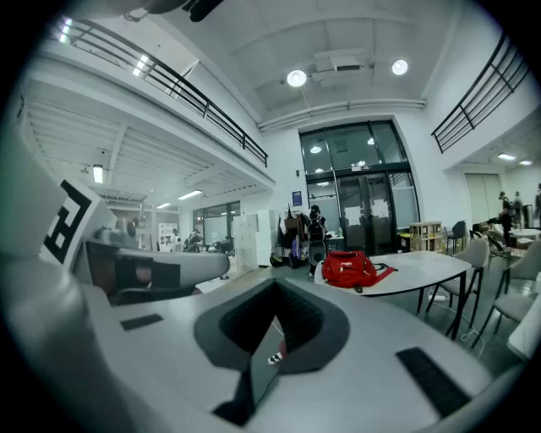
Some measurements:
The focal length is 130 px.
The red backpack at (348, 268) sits 0.74 m from the camera.
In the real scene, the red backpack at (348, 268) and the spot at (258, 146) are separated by 3.89 m, point to point.
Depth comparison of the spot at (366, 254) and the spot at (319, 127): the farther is the spot at (319, 127).
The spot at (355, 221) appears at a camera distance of 3.38 m.
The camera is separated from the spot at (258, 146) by 3.59 m.
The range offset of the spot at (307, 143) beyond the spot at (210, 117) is 1.95 m.
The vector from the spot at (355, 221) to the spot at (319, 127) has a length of 3.34 m.
